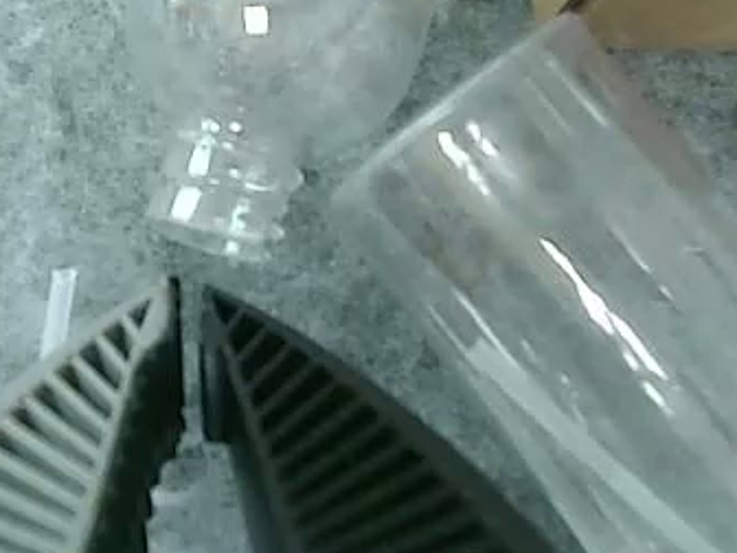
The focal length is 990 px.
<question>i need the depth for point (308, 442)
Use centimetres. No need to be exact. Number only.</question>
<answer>11</answer>
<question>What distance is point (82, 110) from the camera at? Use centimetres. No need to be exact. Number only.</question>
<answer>16</answer>
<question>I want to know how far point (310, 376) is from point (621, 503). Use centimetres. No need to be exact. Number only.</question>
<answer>6</answer>
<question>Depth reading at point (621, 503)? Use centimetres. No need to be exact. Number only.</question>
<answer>15</answer>
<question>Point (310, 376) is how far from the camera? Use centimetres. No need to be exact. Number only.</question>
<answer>12</answer>
